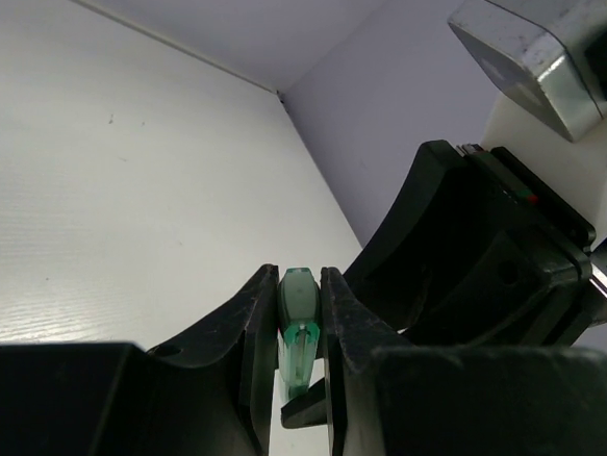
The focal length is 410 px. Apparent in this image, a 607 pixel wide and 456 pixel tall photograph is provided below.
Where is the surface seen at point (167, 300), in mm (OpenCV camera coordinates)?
(-123, 65, 372)

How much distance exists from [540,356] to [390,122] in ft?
2.71

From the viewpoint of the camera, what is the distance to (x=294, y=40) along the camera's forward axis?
80.1 cm

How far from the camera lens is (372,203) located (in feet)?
2.76

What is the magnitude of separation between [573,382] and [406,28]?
0.88m

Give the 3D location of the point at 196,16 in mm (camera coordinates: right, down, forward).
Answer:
(-173, -342, 659)

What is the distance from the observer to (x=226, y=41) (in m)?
0.73

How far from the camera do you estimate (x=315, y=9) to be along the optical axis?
2.472ft

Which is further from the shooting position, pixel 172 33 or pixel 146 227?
pixel 172 33

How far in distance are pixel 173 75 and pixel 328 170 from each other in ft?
1.31

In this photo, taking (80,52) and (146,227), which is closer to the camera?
(146,227)

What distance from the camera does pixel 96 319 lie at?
1.026ft

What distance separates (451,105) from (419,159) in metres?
0.67

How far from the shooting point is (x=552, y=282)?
0.11 meters

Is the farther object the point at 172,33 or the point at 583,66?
the point at 172,33

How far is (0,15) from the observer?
400mm

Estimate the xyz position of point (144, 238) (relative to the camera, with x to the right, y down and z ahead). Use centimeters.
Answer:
(-15.0, 1.0, 38.9)

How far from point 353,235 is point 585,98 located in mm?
685

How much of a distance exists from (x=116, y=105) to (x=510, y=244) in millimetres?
455

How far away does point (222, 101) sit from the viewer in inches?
25.96

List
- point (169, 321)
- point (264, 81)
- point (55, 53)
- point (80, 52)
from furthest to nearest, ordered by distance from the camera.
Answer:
point (264, 81)
point (80, 52)
point (55, 53)
point (169, 321)

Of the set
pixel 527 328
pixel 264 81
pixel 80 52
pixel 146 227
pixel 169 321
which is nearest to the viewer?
pixel 527 328

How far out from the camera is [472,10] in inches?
4.28
